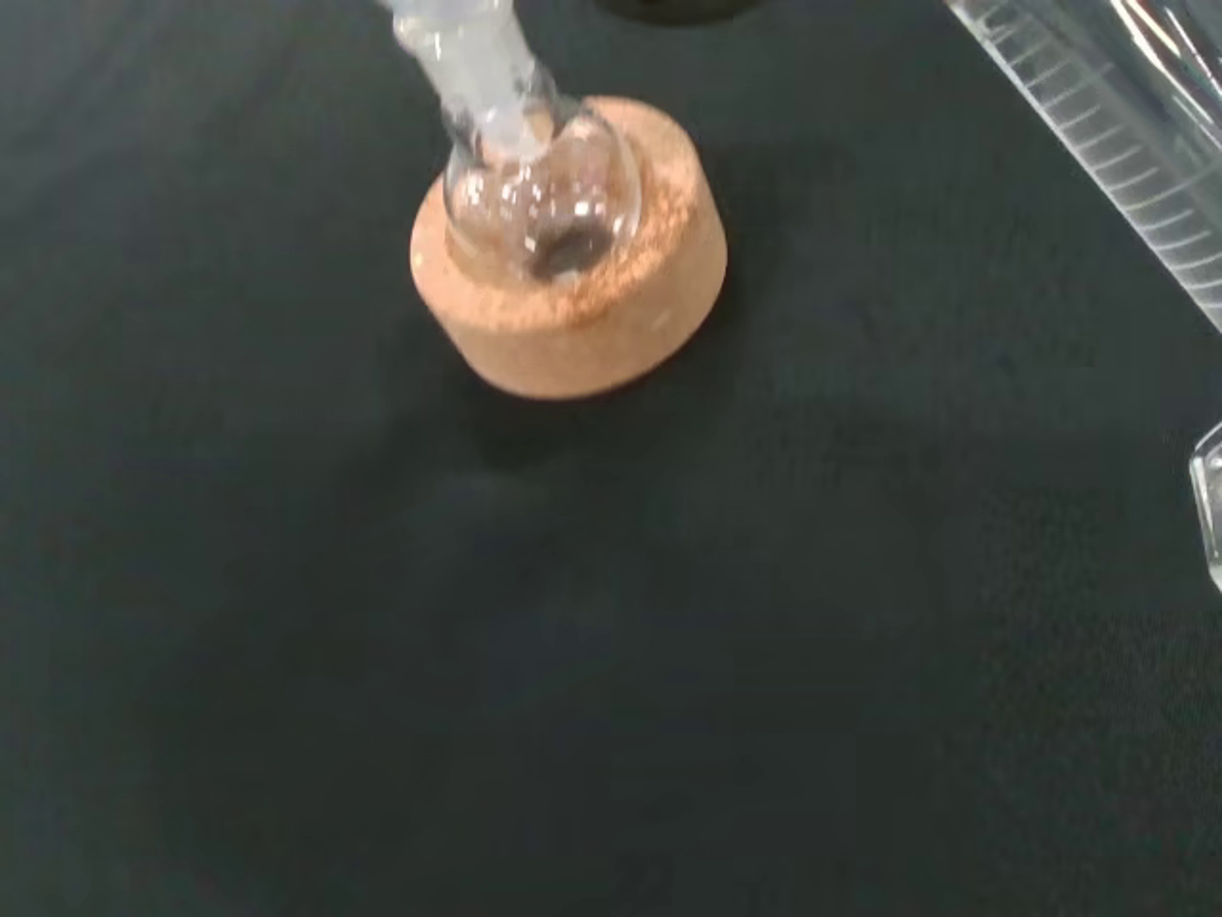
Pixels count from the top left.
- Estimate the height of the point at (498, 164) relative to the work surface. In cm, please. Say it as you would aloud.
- five centimetres
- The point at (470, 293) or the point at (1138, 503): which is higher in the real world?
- the point at (470, 293)
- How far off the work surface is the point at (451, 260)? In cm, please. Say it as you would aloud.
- three centimetres
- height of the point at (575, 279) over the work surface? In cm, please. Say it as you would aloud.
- three centimetres
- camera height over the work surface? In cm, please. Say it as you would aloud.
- twenty-three centimetres
